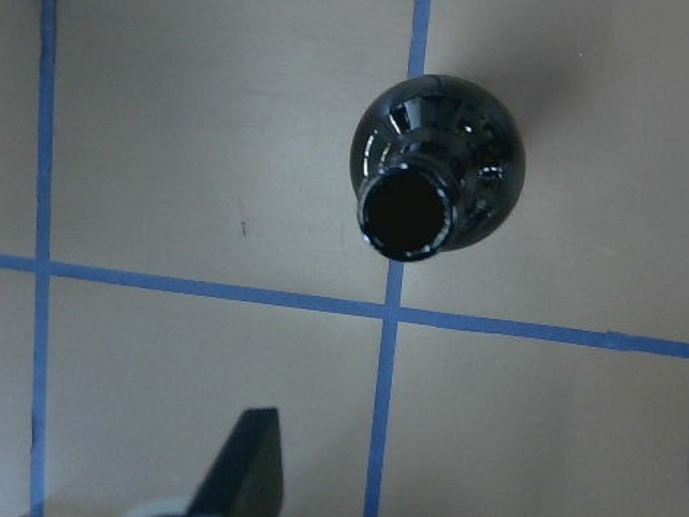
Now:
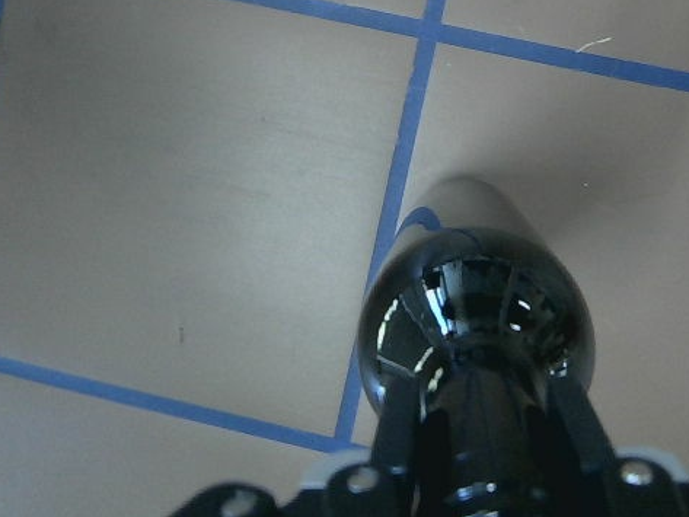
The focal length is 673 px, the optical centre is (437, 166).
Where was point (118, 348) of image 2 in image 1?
[189, 246]
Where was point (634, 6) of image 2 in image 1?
out of view
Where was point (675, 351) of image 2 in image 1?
[672, 193]
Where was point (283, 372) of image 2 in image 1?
[334, 250]
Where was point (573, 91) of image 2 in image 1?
out of view
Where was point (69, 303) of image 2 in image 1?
[143, 211]
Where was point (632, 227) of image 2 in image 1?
[624, 88]
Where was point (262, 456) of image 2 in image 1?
[324, 327]
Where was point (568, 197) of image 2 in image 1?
[566, 67]
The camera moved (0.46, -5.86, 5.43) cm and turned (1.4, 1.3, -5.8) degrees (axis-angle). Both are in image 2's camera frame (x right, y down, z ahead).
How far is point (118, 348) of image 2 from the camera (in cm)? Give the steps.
Same point in image 1: (189, 246)
Lens distortion: small
Without the rotation = (189, 246) rotated by (-1.4, -1.3, 5.8) degrees = (163, 237)
Parallax in y = 237 - 348 = -111 px
Pixels from centre = 237 - 166 = 71 px
Depth = (focal length × move down - pixels from centre × move ahead) / parallax = (673 × (-5.86) - 71 × 5.43) / (-111) = (-3943.78 - 385.53) / (-111) = -4329.31 / (-111) = 39.0 cm
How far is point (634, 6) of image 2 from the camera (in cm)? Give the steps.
Same point in image 1: out of view, so can't triangulate
Estimated depth ≈ 34.6 cm
